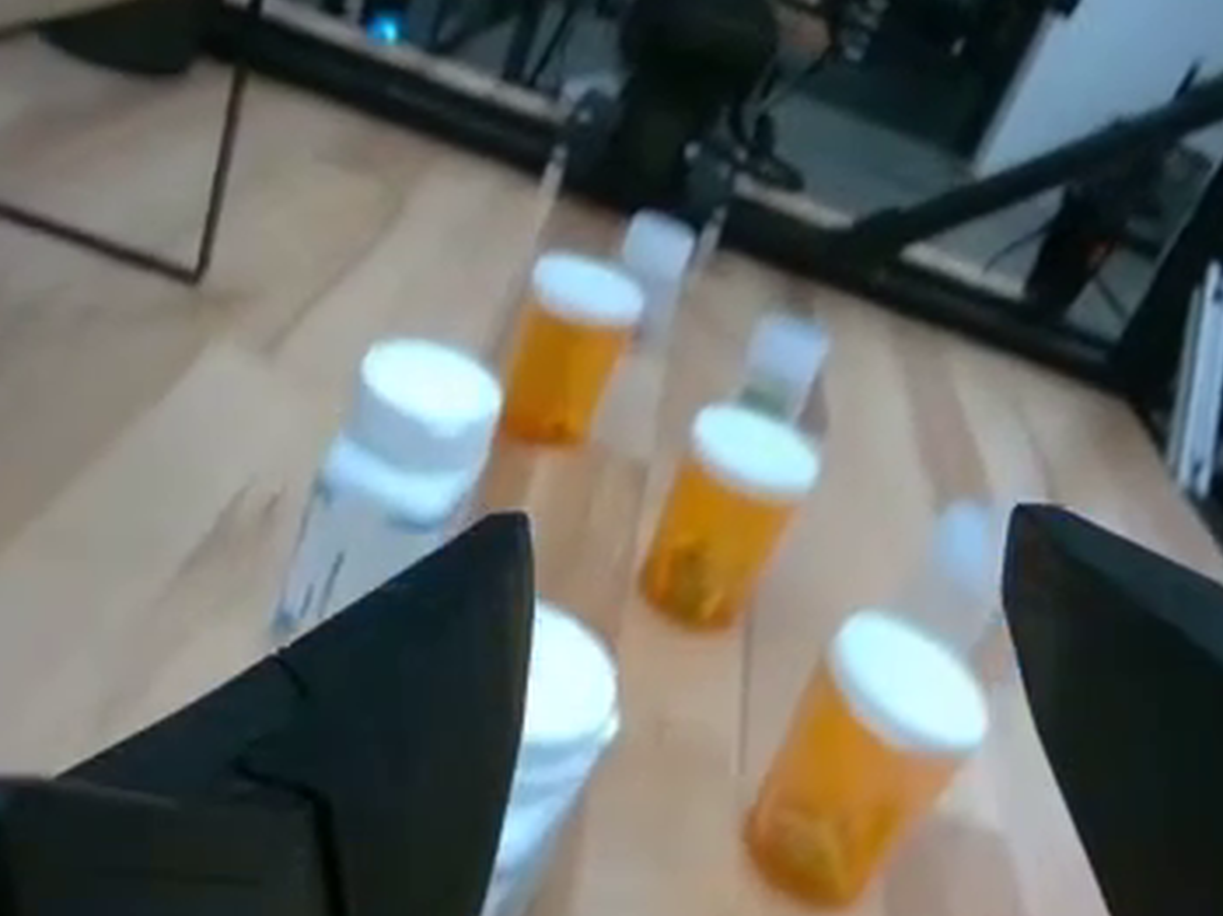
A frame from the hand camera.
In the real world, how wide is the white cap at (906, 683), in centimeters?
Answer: approximately 4.3 cm
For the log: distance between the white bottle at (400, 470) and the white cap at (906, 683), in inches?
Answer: approximately 5.6 in
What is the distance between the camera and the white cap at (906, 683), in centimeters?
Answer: approximately 28.8 cm
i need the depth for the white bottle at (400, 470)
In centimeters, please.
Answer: approximately 29.7 cm
